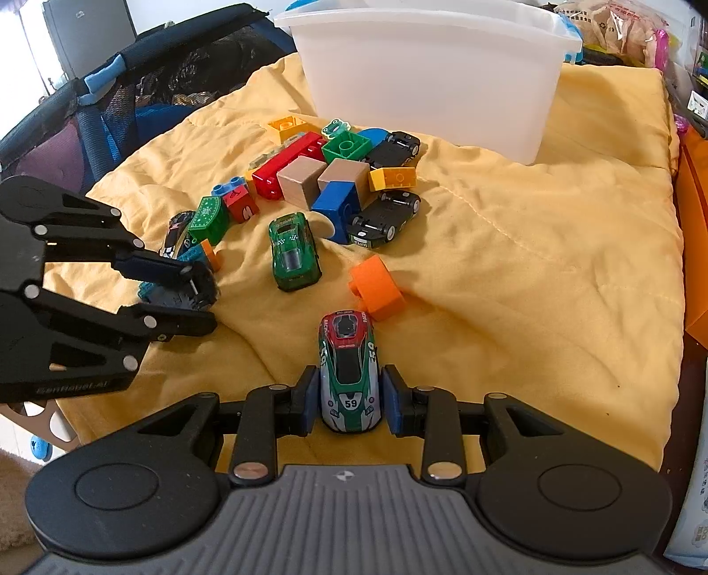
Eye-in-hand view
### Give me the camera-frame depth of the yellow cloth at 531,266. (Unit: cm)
18.7

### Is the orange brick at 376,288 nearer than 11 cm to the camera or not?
No

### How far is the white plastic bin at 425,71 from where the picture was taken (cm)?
22.2

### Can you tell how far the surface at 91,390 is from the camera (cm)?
9.2

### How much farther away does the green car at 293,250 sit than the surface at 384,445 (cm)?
5.8

